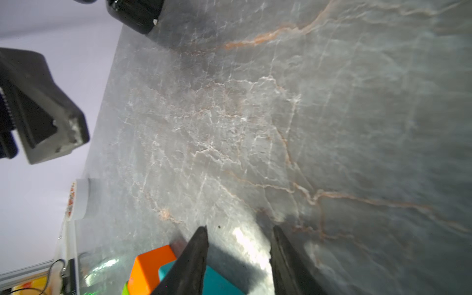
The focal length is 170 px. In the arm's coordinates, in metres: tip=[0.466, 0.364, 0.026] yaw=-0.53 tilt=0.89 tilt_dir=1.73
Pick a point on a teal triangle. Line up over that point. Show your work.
Teal triangle: pixel (221, 280)
Spot straight below the gripper: (252, 231)
Gap right in the picture ≈ -0.022 m
Gap up in the picture ≈ -0.033 m
Picture right, in the arm's axes = (cos(yaw), sin(yaw)) = (cos(-0.53), sin(-0.53)) = (0.863, -0.506)
Picture up, in the arm's axes = (-sin(yaw), cos(yaw)) = (0.506, 0.863)
Move = gap right · picture right + gap up · picture up = -0.022 · (0.863, -0.506) + (-0.033) · (0.506, 0.863) = (-0.036, -0.017) m
Goal = tip + move = (0.466, 0.364) + (-0.036, -0.017) = (0.430, 0.347) m
Length of the move = √((-0.036)² + (-0.017)²) = 0.040 m
Lined up already (within 0.02 m)? 0.040 ≥ 0.02, so no
